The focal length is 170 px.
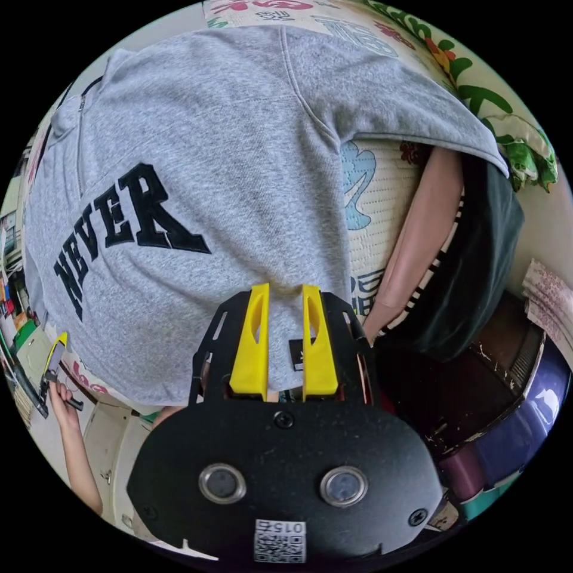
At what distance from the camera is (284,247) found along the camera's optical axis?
0.18 meters

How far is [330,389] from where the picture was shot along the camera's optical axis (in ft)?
0.19

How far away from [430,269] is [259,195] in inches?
10.19

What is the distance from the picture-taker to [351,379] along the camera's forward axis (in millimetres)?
61

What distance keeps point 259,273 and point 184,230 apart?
3.89 inches

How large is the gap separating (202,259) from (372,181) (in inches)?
9.25

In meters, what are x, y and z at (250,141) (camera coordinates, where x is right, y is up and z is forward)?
(-0.039, 0.155, 0.131)

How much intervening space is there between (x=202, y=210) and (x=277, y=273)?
109 millimetres

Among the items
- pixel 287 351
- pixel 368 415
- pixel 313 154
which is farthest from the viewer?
pixel 287 351

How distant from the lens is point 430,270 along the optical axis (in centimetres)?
19.9

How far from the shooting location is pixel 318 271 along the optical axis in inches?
7.70

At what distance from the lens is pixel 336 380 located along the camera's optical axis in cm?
6.1

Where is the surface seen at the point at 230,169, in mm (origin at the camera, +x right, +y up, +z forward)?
(-60, 126, 141)

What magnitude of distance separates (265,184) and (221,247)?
0.08 m

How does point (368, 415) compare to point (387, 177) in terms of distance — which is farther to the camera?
point (387, 177)

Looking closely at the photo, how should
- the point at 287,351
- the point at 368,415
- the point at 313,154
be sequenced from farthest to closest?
the point at 287,351 → the point at 313,154 → the point at 368,415

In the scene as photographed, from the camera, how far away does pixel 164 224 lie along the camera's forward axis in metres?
0.15

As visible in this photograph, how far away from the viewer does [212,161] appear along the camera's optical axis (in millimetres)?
134

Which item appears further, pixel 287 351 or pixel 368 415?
pixel 287 351

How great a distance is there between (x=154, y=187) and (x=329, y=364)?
0.23 meters

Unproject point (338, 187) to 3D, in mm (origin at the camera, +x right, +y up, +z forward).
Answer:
(55, 113, 160)

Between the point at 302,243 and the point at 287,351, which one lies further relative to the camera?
the point at 287,351

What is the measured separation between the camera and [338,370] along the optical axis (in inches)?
2.56
